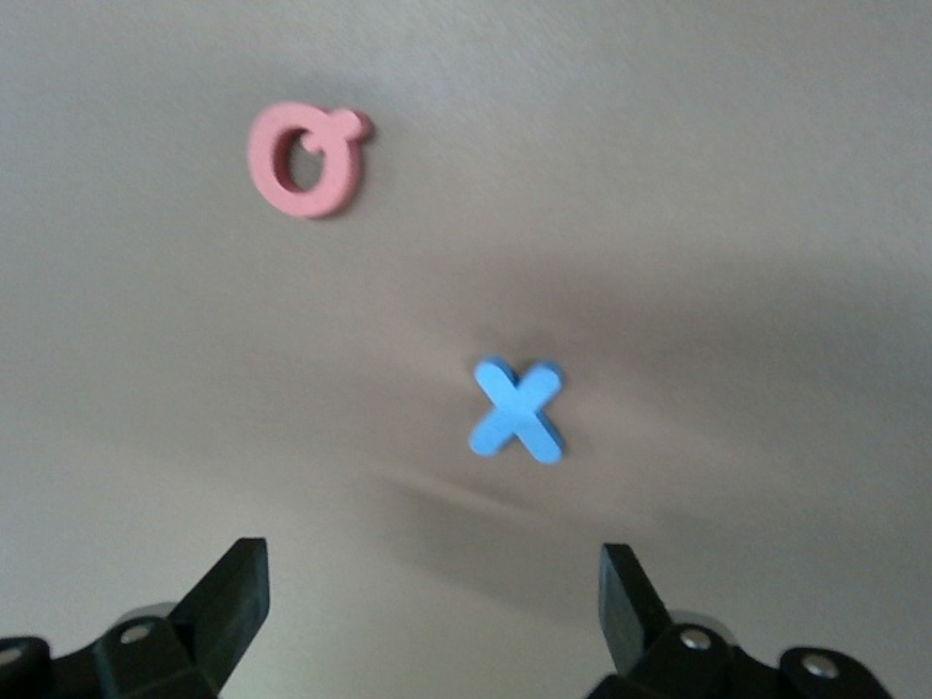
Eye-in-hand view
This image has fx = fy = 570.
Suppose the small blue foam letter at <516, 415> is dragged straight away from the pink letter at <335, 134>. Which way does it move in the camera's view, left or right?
right
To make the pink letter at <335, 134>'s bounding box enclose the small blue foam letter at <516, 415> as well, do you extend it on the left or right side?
right
